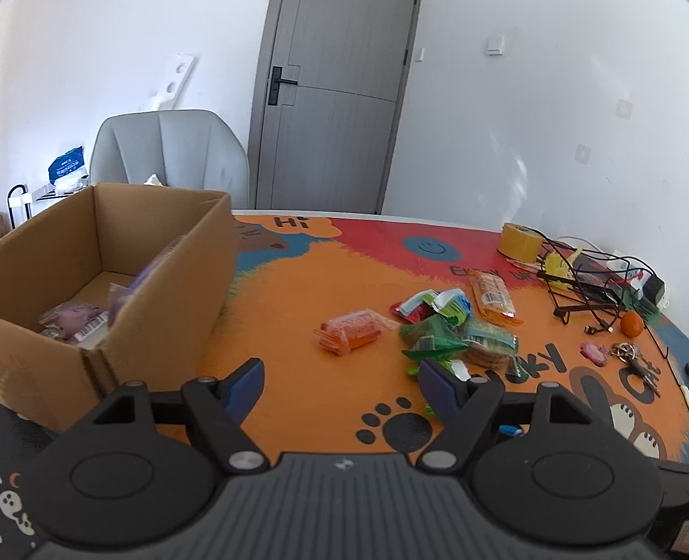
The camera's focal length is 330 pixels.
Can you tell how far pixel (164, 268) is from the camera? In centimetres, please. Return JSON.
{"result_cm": 14.4}
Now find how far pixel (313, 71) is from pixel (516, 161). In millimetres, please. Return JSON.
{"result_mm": 1201}
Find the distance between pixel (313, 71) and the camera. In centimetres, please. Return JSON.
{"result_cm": 154.0}
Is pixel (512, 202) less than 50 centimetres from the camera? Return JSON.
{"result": false}
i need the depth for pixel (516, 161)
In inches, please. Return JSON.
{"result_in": 37.5}
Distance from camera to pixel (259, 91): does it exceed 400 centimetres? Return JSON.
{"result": false}
